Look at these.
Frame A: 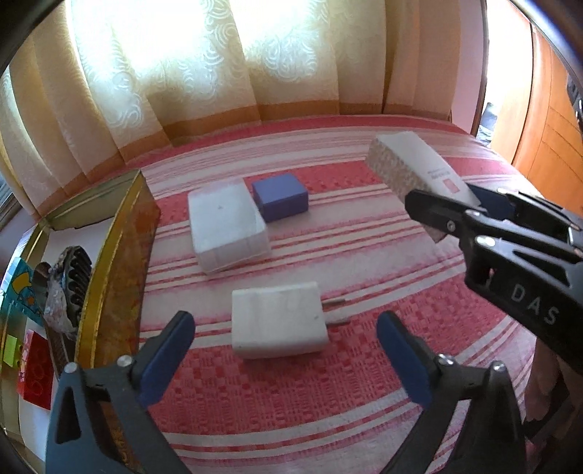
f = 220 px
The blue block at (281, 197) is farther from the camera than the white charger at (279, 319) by 65 mm.
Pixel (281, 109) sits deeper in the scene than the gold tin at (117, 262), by 216 mm.
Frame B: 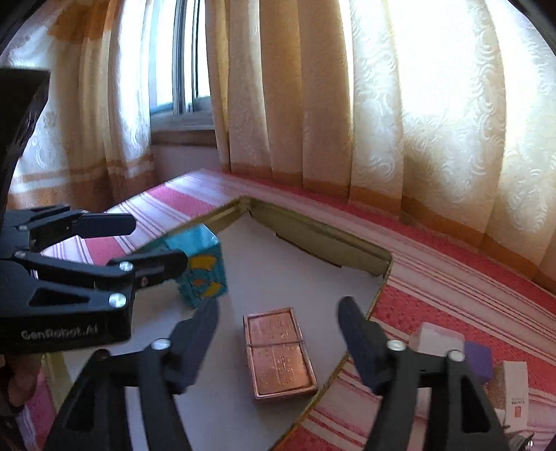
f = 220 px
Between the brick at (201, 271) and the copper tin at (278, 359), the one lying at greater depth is the brick.
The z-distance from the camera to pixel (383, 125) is 269 mm.
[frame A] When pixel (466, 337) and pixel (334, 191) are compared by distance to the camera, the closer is pixel (466, 337).
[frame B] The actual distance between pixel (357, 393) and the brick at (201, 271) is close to 156 mm.
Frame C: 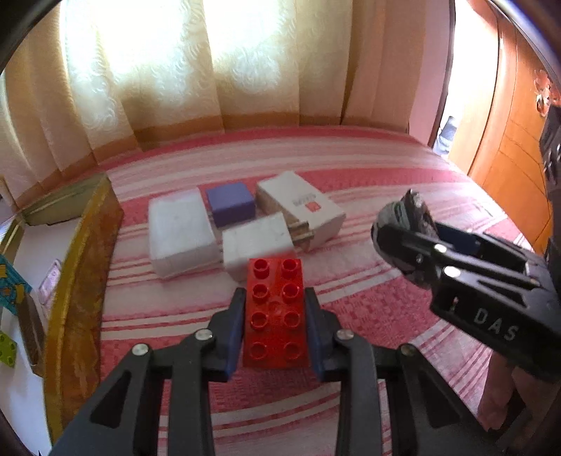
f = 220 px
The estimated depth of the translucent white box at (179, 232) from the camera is 149 mm.
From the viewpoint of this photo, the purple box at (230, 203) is 180 mm away.
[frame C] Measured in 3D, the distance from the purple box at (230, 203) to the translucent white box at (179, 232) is 52 mm.
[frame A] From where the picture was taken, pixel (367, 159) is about 137 mm away.
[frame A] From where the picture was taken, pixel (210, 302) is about 136 mm away.
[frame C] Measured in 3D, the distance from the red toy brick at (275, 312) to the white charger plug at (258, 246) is 50 mm.
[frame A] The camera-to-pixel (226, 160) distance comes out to 261 mm.
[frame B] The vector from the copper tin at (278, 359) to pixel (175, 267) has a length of 90 mm.
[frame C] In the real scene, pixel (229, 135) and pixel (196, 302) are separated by 311 mm, point to point.
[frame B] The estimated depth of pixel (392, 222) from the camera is 337 mm.
